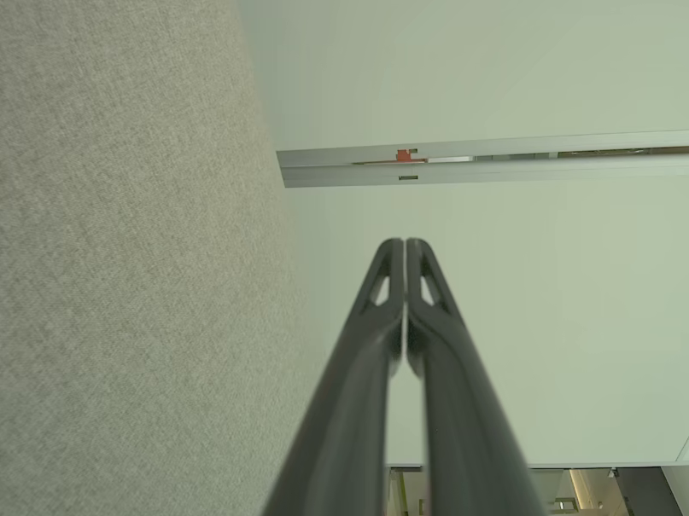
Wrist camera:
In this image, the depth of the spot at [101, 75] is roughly 0.194 m.
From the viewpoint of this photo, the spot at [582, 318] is 0.878 m away.
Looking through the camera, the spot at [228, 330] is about 0.307 m away.
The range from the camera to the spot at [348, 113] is 0.685 m.
